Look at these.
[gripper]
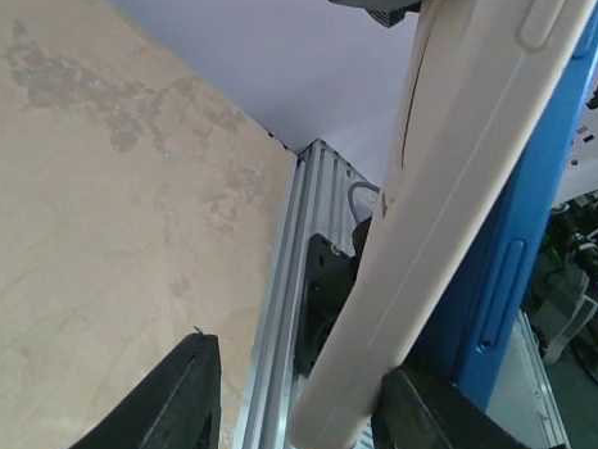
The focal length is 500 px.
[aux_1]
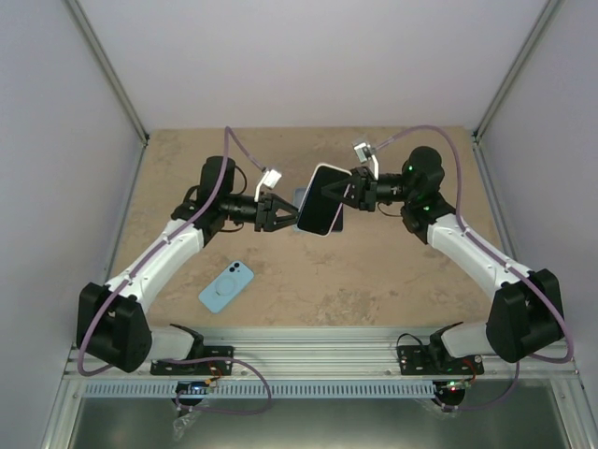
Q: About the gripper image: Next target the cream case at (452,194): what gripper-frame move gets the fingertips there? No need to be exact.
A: right: 2 cm / up: 4 cm / back: 1 cm
